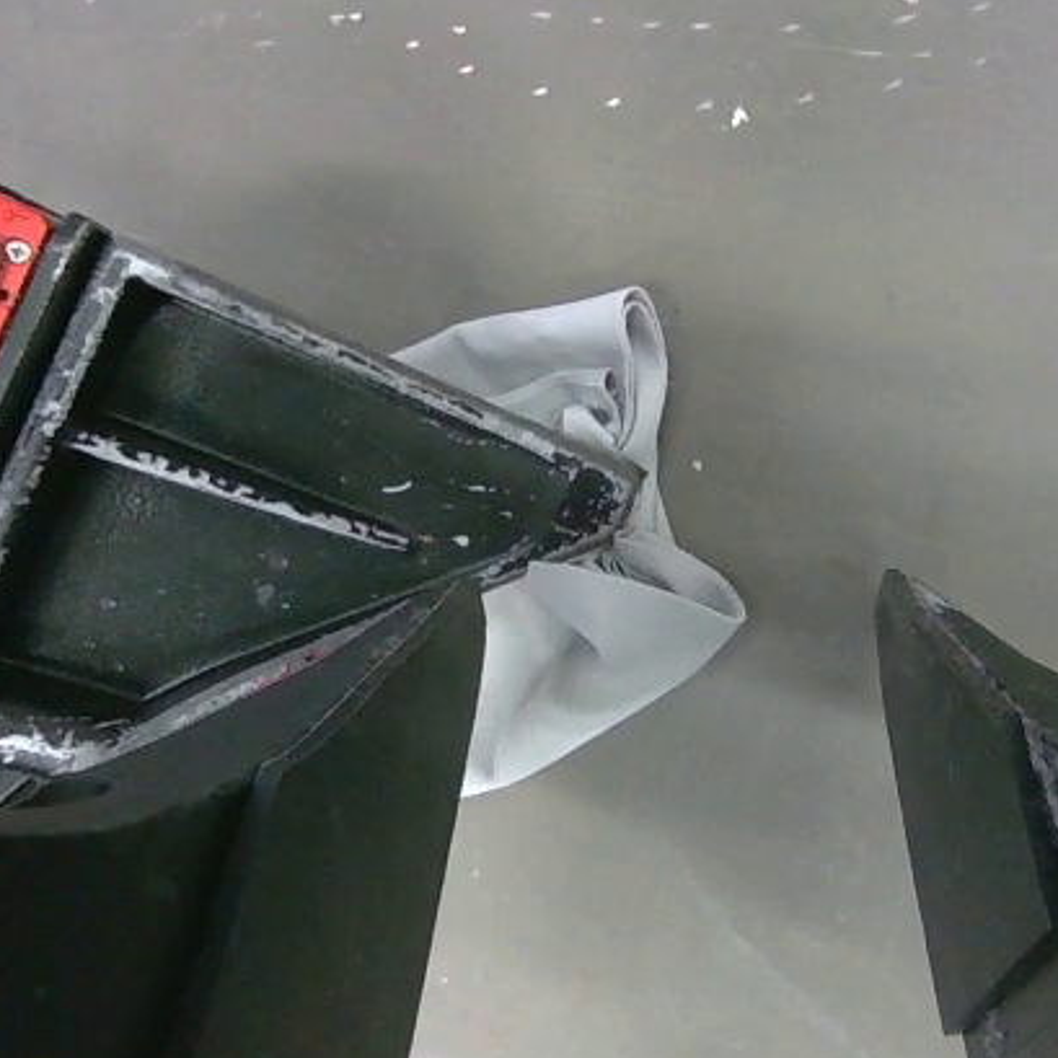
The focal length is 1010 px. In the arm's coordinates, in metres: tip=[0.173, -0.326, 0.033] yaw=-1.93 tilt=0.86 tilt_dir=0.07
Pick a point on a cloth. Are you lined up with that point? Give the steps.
Cloth: pixel (593, 637)
Where the gripper would land if it went straight down: (724, 578)
Error right in the image ≈ -0.021 m
Error up in the image ≈ -0.010 m
Image right, in the arm's axes = (cos(yaw), sin(yaw)) = (cos(-1.93), sin(-1.93)) = (-0.352, -0.936)
Image up, in the arm's axes = (-sin(yaw), cos(yaw)) = (0.936, -0.352)
Move = error right · image right + error up · image up = -0.021 · (-0.352, -0.936) + (-0.010) · (0.936, -0.352) = (-0.002, 0.023) m
Goal = tip + move = (0.173, -0.326) + (-0.002, 0.023) = (0.171, -0.303) m
Distance to move = √((-0.002)² + 0.023²) = 0.023 m
Lined up (within 0.02 m)? 0.023 ≥ 0.02, so no
